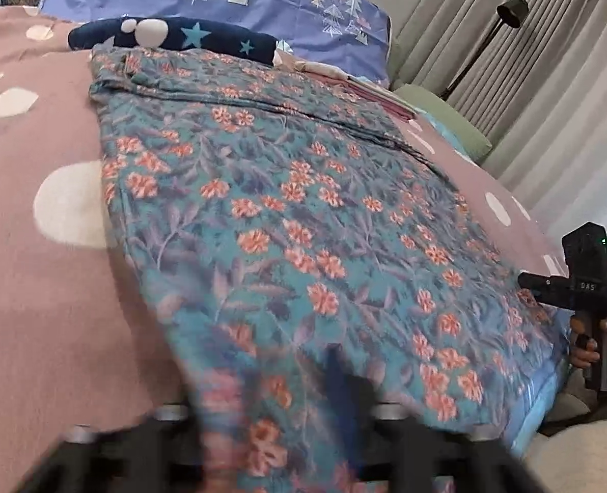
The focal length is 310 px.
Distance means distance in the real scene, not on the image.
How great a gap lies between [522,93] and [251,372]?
1592 millimetres

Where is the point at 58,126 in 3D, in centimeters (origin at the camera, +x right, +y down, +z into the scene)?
(-17.3, -9.3, 16.3)

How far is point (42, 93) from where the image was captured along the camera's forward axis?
18.8 centimetres

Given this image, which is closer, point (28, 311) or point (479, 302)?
point (28, 311)

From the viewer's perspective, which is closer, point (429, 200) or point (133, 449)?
point (133, 449)

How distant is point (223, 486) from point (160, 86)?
300 mm

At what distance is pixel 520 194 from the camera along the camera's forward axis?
3.840 feet

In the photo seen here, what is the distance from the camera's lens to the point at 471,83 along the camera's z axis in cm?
124.8

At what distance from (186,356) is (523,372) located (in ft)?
0.750

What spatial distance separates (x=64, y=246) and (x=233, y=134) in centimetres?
15.7

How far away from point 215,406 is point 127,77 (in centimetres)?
28.2

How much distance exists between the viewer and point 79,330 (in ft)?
0.297

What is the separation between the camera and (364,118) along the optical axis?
1.468ft

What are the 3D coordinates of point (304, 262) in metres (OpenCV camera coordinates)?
(0.000, 0.008, 0.165)

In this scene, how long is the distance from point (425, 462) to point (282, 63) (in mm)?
865

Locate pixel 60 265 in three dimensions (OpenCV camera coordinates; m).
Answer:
(-0.102, 0.005, 0.103)

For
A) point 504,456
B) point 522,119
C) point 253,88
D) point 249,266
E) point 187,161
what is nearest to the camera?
point 504,456

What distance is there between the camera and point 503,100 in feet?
3.695

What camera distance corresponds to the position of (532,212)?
44.57 inches

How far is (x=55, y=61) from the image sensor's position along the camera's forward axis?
25.4 cm

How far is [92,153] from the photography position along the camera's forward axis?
155mm

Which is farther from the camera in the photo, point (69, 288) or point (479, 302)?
point (479, 302)

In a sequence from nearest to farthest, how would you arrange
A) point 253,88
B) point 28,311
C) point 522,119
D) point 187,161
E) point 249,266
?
point 28,311
point 249,266
point 187,161
point 253,88
point 522,119
